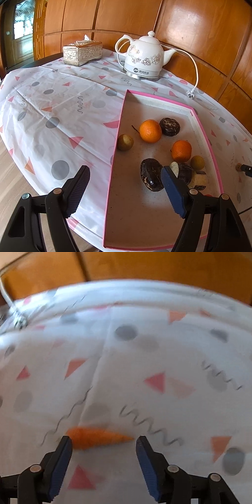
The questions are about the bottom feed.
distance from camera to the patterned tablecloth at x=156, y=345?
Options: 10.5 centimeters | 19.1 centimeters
19.1 centimeters
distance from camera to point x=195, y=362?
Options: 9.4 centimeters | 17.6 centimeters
17.6 centimeters
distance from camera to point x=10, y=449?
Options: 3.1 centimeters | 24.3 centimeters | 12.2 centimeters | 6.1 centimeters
12.2 centimeters
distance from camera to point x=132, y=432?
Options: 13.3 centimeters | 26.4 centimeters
13.3 centimeters
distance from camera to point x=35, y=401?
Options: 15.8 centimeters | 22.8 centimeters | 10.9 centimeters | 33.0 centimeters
15.8 centimeters
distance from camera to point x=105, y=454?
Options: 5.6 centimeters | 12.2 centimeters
12.2 centimeters
